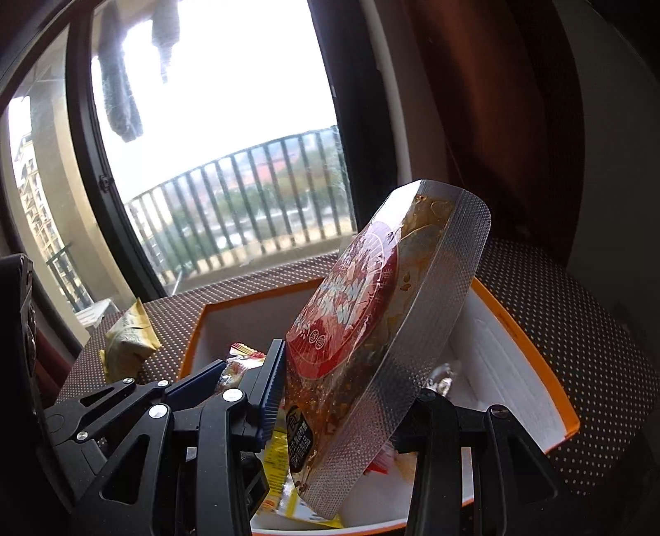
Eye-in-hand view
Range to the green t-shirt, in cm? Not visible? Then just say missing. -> missing
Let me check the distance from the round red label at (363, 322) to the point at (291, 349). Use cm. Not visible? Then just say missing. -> About 4.7 cm.
